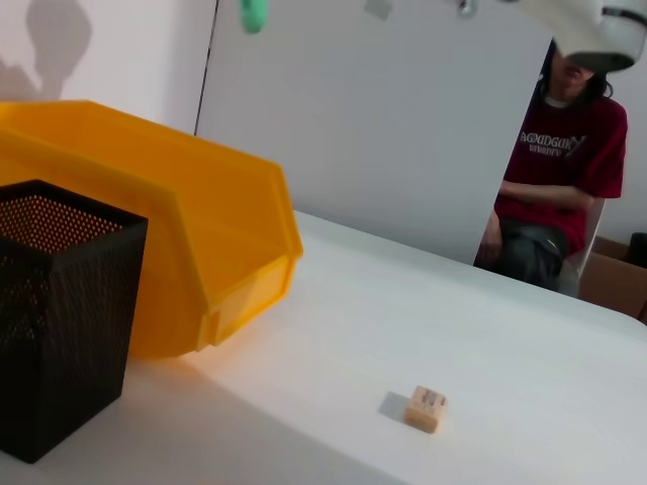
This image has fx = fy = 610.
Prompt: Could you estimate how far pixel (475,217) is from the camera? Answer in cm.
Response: Around 77.6 cm.

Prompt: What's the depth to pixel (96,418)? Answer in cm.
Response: Around 33.1 cm.

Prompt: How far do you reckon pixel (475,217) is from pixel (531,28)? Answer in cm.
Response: Around 22.7 cm.

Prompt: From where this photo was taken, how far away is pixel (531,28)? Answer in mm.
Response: Around 702 mm.

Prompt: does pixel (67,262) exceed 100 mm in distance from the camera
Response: Yes.

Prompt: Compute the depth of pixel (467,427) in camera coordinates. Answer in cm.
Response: Around 41.1 cm.

